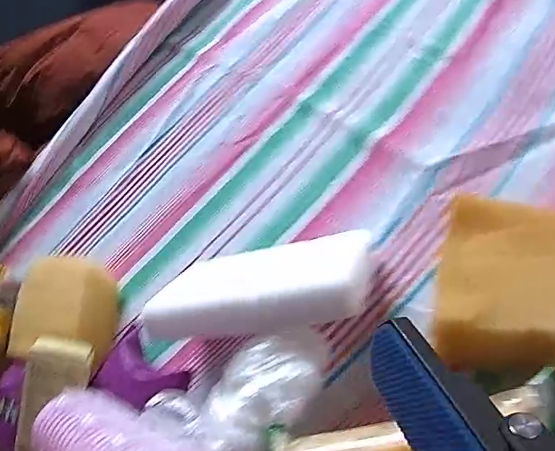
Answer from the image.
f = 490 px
1. Which one is closer to the lens, point 449,444 or point 474,319, in this image?
Point 449,444.
2. the depth at point 269,69?
12.9 in.
3. Between point 397,81 and point 65,229, what's closest to the camera?
Point 397,81.
4. Distance of point 224,396 from the lens?
7.3 in.
